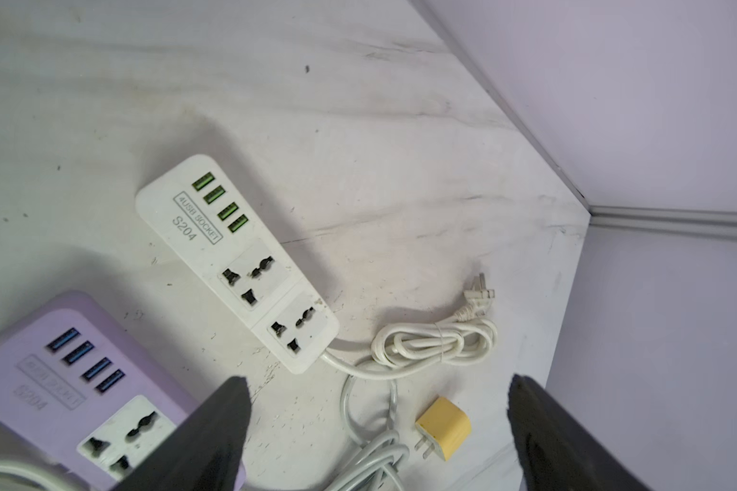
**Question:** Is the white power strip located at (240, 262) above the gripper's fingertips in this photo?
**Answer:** Yes.

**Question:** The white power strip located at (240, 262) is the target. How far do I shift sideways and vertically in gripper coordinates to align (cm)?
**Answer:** It's 9.5 centimetres to the left and 3.5 centimetres down.

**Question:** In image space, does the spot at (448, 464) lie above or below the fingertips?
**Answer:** In the picture, the spot at (448, 464) is below the fingertips.

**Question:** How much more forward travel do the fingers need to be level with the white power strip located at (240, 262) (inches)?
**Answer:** Something like 4.4 inches.

